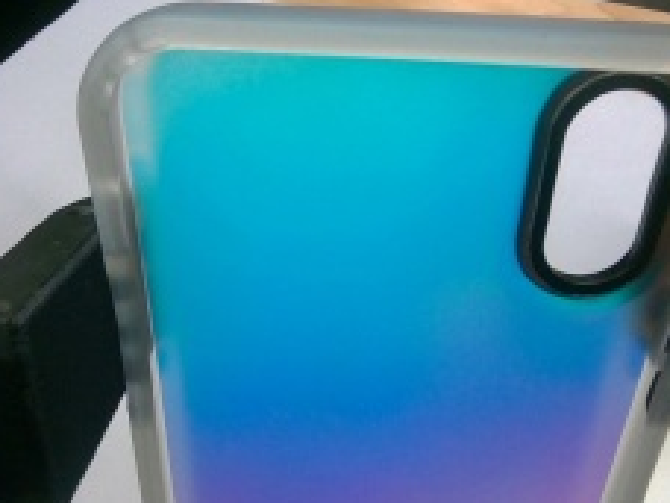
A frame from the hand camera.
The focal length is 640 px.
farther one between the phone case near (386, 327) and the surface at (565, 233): surface at (565, 233)
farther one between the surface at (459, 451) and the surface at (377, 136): surface at (459, 451)
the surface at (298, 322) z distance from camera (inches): 3
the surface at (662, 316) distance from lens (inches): 3
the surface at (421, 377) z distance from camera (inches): 4
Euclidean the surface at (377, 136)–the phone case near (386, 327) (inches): 1
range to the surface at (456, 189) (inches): 3
